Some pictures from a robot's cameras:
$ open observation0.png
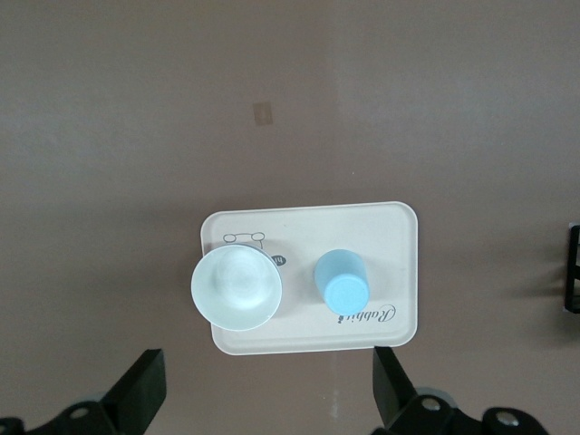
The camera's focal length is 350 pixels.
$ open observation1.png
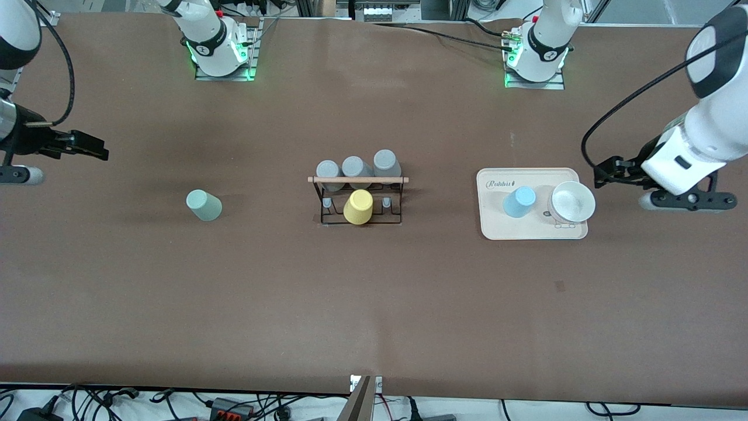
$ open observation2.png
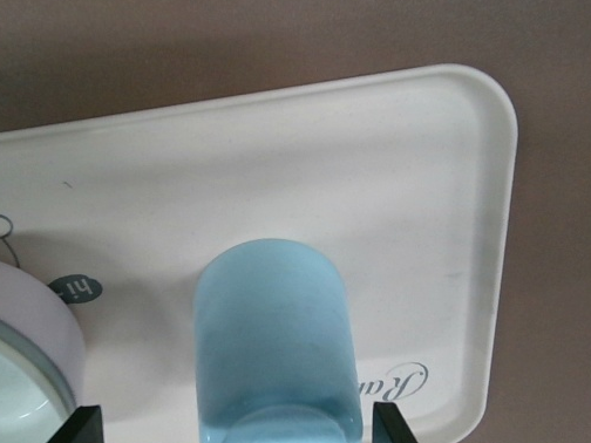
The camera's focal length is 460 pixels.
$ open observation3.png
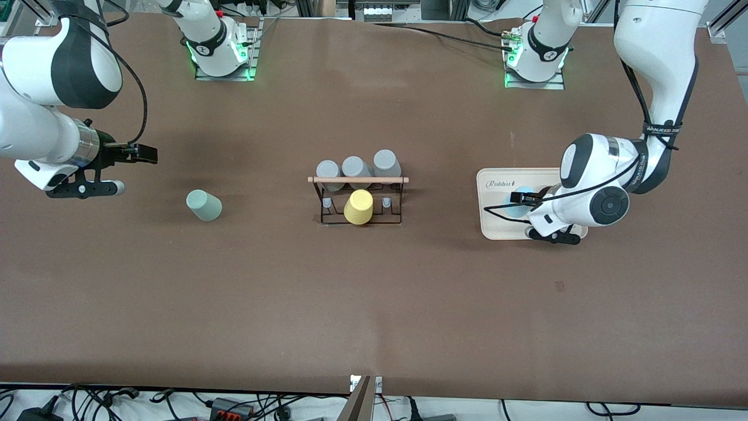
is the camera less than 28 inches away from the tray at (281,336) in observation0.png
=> Yep.
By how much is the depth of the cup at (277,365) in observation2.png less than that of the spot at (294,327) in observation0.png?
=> 15 inches.
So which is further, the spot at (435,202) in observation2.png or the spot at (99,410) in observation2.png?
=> The spot at (435,202) in observation2.png.
